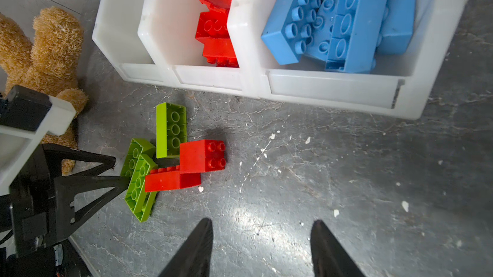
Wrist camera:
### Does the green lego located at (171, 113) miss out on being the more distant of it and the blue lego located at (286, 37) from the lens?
No

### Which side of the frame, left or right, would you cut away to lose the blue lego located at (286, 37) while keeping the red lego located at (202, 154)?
Right

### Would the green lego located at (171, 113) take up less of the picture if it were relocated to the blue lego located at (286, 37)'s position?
No

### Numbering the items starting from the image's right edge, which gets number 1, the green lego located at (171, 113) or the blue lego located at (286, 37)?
The blue lego

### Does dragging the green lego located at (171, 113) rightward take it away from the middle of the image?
No

